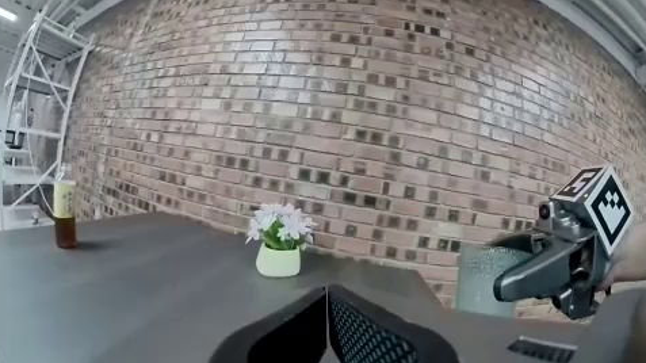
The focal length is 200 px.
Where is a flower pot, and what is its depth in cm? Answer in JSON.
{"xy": [278, 259], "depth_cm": 52.0}
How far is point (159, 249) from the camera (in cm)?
47.6
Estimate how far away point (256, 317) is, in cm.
34.0
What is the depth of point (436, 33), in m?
0.721
